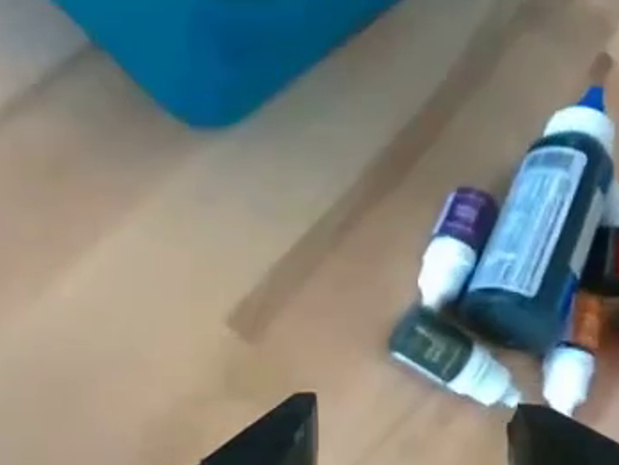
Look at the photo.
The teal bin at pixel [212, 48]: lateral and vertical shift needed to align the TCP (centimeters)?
5.2 cm to the left / 7.1 cm up
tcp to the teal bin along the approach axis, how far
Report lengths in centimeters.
around 7.3 cm
